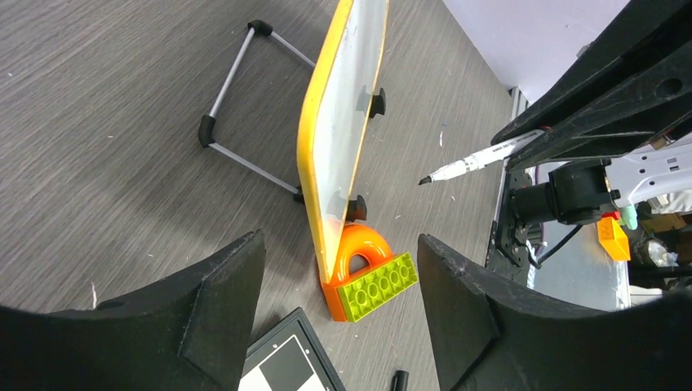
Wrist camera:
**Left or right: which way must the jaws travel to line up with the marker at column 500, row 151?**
Right.

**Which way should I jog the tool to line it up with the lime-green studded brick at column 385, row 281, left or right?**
Right.

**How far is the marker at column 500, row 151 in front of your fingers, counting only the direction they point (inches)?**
Approx. 2.7 inches.

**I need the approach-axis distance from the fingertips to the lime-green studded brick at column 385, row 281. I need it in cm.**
Approx. 7.2 centimetres.

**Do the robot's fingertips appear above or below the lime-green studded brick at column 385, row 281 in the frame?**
Above.

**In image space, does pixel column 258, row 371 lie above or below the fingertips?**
Below.

